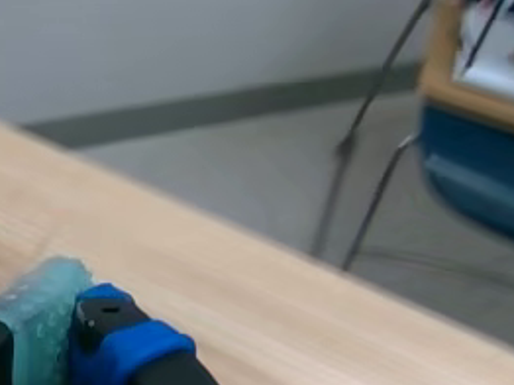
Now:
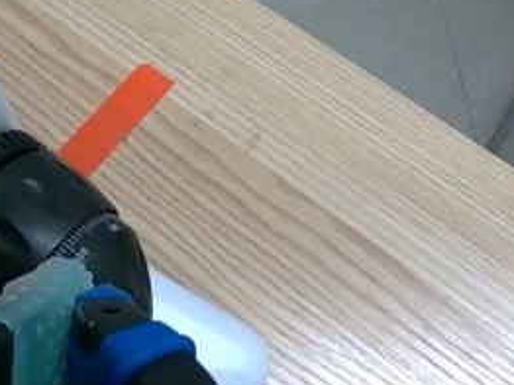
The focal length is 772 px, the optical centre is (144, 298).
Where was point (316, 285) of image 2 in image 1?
hidden
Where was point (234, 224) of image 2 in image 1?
hidden
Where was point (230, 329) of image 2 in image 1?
out of view
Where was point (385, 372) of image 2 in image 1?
out of view
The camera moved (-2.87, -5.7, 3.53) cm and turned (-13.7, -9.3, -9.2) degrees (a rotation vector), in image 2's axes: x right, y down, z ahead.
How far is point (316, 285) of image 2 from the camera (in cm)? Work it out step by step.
Same point in image 1: hidden, so can't triangulate
Estimated depth ≈ 36.0 cm
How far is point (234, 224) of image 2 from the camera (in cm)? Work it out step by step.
Same point in image 1: hidden, so can't triangulate
Estimated depth ≈ 37.0 cm
